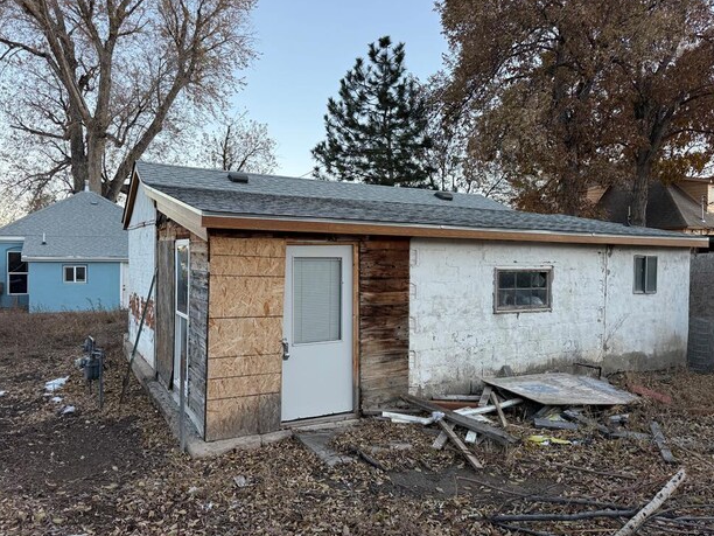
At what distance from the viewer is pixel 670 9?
51.5 feet

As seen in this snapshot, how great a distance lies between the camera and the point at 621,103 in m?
18.7

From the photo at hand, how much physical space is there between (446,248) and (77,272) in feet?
53.3

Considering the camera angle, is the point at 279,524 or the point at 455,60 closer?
the point at 279,524

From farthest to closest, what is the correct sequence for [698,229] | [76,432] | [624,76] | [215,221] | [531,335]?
[698,229]
[624,76]
[531,335]
[76,432]
[215,221]

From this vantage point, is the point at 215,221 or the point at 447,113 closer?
the point at 215,221

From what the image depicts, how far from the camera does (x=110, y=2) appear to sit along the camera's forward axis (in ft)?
76.0

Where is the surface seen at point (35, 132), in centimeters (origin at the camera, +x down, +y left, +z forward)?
(-704, 1673, 2542)

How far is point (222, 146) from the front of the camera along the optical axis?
31910 millimetres

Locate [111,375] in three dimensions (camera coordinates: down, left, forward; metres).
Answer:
(1.96, 4.48, 8.93)

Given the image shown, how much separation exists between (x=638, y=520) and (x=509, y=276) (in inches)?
170

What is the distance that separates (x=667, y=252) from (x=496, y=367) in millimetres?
4754

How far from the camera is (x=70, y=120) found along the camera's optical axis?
82.4 ft

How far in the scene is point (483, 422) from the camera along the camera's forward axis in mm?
5830

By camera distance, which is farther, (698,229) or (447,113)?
(698,229)

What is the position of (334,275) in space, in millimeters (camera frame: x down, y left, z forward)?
(86, 279, 6006)

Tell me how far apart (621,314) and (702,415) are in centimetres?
247

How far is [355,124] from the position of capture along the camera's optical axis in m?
26.1

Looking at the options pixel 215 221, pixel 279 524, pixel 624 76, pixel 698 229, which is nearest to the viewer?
pixel 279 524

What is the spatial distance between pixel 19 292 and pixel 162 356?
52.0 feet

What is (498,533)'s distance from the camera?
3.70 metres

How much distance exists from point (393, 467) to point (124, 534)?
94.6 inches

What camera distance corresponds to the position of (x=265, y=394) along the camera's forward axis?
543cm
